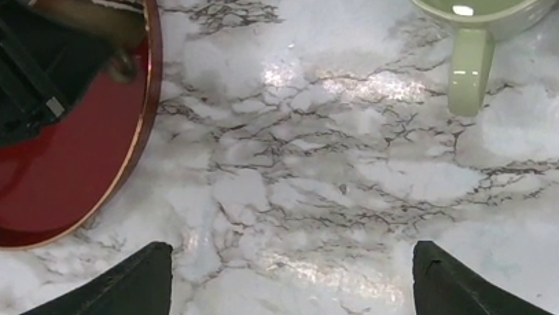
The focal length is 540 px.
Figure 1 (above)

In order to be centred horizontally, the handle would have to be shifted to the left.
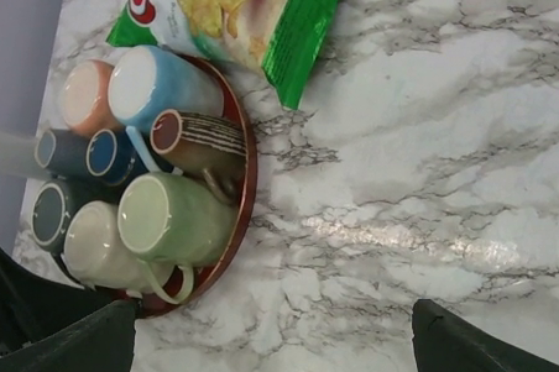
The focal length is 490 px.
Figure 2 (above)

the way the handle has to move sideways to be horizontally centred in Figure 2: right.
